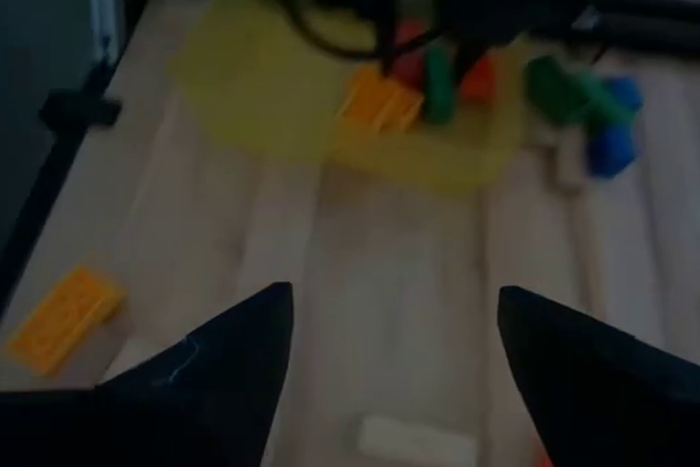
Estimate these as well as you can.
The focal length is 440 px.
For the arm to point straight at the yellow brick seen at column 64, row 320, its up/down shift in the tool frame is 97 millimeters down.
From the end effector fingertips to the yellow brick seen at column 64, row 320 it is 260 millimeters.
